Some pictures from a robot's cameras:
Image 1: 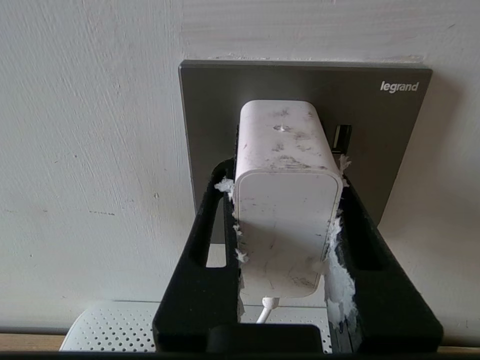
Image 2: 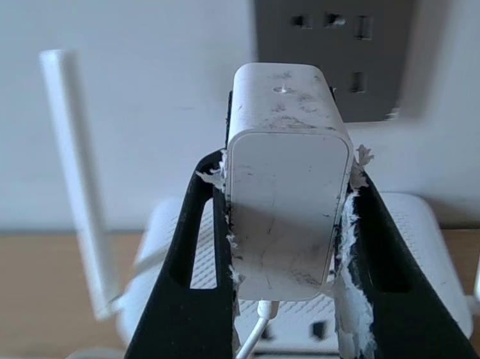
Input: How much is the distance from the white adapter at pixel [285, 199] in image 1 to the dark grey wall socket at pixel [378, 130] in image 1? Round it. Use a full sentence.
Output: The 3D distance between the white adapter at pixel [285, 199] in image 1 and the dark grey wall socket at pixel [378, 130] in image 1 comes to 5 centimeters.
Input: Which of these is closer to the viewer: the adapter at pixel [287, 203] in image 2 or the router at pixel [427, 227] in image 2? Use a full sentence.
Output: Of the adapter at pixel [287, 203] in image 2 and the router at pixel [427, 227] in image 2, the one in front from the camera's view is the adapter.
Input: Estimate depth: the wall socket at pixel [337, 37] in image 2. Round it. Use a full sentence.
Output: The distance from the camera to the wall socket at pixel [337, 37] in image 2 is 23 centimeters.
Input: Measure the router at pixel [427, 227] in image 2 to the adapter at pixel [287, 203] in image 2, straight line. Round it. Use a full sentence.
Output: The actual distance between the router at pixel [427, 227] in image 2 and the adapter at pixel [287, 203] in image 2 is close to 19 centimeters.
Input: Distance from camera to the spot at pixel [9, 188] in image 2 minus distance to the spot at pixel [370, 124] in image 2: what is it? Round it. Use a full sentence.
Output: The additional distance from the camera to the spot at pixel [9, 188] in image 2, beyond the spot at pixel [370, 124] in image 2, is 4 centimeters.
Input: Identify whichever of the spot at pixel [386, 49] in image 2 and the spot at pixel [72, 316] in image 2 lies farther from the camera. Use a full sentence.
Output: Out of the spot at pixel [386, 49] in image 2 and the spot at pixel [72, 316] in image 2, the one further from the camera is the spot at pixel [72, 316] in image 2.
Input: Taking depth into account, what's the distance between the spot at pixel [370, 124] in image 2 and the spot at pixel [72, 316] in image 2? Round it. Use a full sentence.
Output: Between the spot at pixel [370, 124] in image 2 and the spot at pixel [72, 316] in image 2, the distance is 24 centimeters.
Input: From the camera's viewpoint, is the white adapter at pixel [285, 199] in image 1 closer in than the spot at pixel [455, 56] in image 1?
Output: Yes.
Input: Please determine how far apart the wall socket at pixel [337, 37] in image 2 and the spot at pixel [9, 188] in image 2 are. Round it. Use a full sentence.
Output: The 3D distance between the wall socket at pixel [337, 37] in image 2 and the spot at pixel [9, 188] in image 2 comes to 26 centimeters.
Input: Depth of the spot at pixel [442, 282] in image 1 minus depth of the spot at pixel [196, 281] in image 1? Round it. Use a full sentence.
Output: The difference in camera distance, the spot at pixel [442, 282] in image 1 minus the spot at pixel [196, 281] in image 1, is 12 centimeters.
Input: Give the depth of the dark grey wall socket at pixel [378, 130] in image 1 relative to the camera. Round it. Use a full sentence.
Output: The camera is separated from the dark grey wall socket at pixel [378, 130] in image 1 by 12 centimeters.
